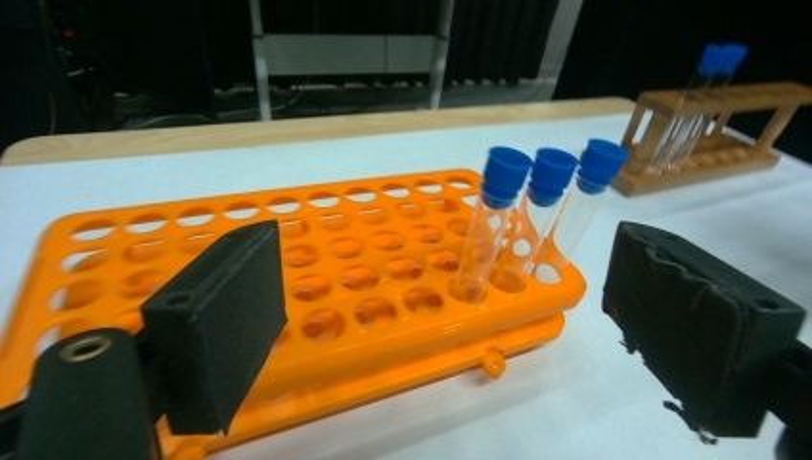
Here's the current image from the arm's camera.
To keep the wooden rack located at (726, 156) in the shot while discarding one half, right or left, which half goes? left
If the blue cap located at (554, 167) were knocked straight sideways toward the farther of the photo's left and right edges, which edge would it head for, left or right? left
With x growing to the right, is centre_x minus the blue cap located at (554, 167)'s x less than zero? yes
